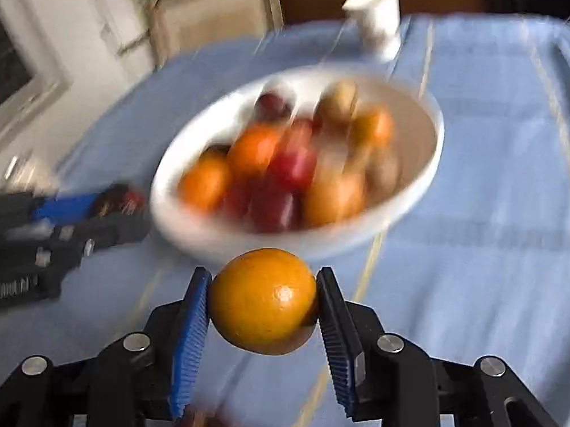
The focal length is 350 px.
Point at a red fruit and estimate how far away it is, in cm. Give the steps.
Position in the image: (273, 204)
Edges: (250, 201), (300, 211)
Apparent size = sqrt((300 - 250)**2 + (211 - 201)**2) = 51 px
Actual size ~ 3.5 cm
Depth = focal length * actual size / apparent size = 350 * 3.5 / 51 = 24.0 cm
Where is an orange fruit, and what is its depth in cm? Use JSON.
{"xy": [264, 294], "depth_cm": 10.1}
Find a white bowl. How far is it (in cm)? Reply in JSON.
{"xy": [210, 238], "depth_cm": 23.6}
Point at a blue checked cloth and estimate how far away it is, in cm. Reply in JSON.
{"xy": [558, 246], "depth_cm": 17.6}
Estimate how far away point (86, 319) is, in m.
0.263
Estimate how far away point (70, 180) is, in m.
0.461
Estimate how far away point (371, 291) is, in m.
0.210
